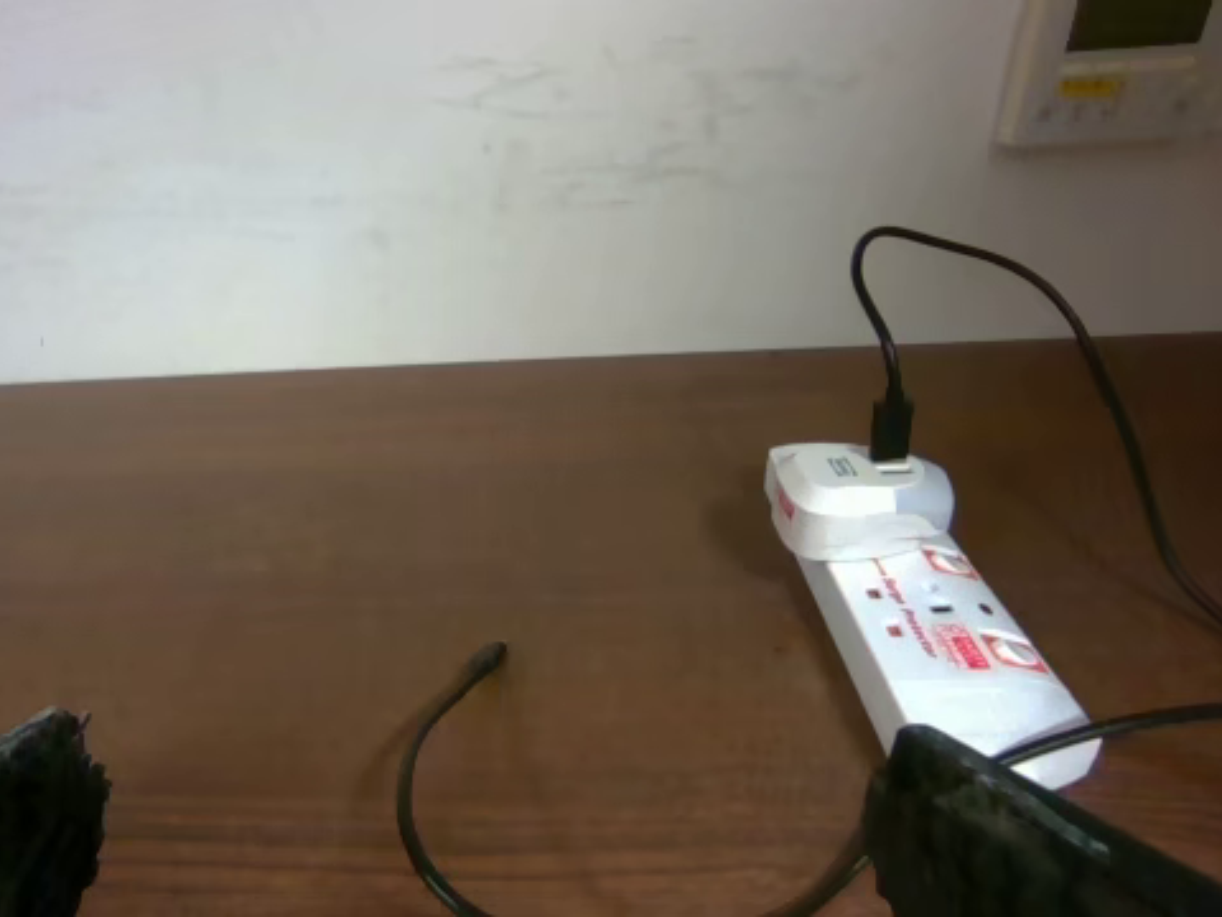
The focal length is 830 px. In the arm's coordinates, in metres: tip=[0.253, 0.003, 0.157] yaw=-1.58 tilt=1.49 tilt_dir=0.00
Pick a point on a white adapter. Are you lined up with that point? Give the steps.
White adapter: pixel (948, 666)
Where the gripper would land if lowered straight down: below the image
Gap right in the image ≈ 0.156 m
Gap up in the image ≈ 0.158 m
Image right, in the arm's axes = (cos(yaw), sin(yaw)) = (cos(-1.58), sin(-1.58)) = (-0.009, -1.000)
Image up, in the arm's axes = (-sin(yaw), cos(yaw)) = (1.000, -0.009)
Move = gap right × image right + gap up × image up = 0.156 × (-0.009, -1.000) + 0.158 × (1.000, -0.009) = (0.157, -0.157) m
New position = tip + move = (0.253, 0.003) + (0.157, -0.157) = (0.410, -0.154) m
Length of the move = √(0.157² + (-0.157)²) = 0.222 m
Lined up (within 0.02 m)? 0.222 ≥ 0.02, so no
